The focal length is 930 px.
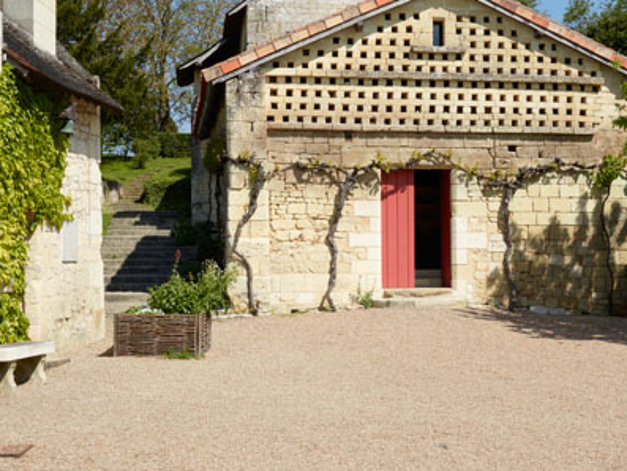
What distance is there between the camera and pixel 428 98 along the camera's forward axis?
1492 cm

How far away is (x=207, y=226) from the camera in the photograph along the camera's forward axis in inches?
761

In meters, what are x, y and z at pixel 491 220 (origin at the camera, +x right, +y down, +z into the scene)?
(2.89, -0.24, 14.96)

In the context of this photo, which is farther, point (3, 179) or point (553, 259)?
point (553, 259)

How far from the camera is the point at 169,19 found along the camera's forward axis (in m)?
36.2

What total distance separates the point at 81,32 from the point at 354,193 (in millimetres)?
18175

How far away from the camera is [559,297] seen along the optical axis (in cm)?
1495

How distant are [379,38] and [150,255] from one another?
688 centimetres

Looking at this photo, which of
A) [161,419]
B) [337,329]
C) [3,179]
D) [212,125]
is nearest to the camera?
[161,419]

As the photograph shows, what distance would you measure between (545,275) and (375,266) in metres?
2.81

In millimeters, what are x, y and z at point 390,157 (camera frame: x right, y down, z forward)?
(1243, -1255, 14924)

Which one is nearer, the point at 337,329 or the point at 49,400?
the point at 49,400

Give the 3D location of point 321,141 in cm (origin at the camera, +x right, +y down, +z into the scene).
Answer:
(13, -149, 1482)

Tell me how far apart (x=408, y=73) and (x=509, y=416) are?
8.10 m

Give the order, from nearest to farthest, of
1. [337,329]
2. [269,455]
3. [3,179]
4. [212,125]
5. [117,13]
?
[269,455], [3,179], [337,329], [212,125], [117,13]

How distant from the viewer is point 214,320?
14077mm

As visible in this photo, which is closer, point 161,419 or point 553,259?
point 161,419

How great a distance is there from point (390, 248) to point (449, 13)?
3.93 m

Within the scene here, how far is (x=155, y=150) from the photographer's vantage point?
3291cm

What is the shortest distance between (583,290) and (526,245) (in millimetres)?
1198

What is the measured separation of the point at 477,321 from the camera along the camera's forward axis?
43.6 ft

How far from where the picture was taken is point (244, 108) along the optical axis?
48.1ft

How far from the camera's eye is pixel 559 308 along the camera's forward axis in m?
14.9
